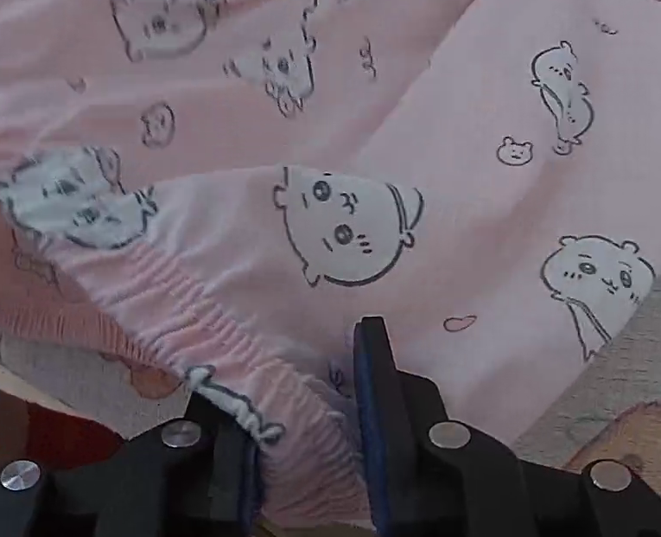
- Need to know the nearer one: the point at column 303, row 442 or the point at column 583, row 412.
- It's the point at column 303, row 442.
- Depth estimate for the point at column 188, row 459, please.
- 7.9 cm or so.
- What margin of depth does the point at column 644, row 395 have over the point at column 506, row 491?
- It's 11.8 cm farther away.
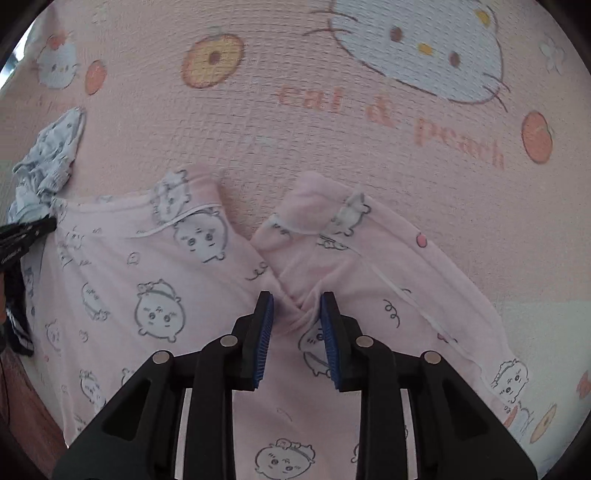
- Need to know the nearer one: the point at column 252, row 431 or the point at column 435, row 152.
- It's the point at column 252, row 431.
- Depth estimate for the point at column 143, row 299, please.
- 13.1 cm or so.
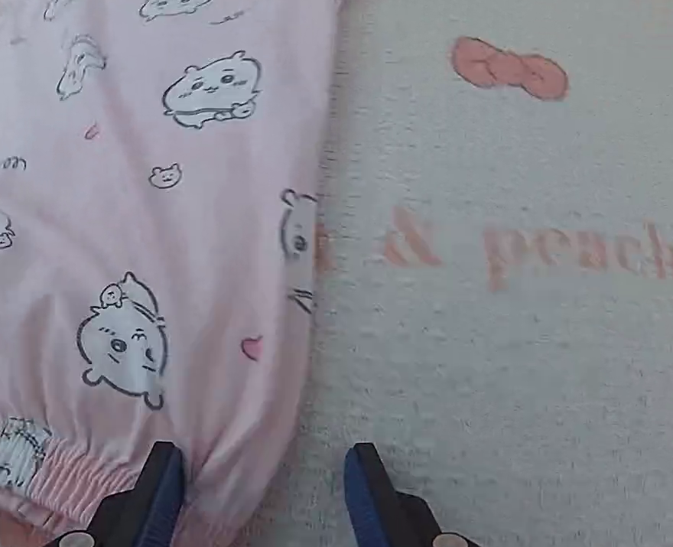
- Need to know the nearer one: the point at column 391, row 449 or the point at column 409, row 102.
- It's the point at column 391, row 449.
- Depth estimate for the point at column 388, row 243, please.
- 14.5 cm or so.
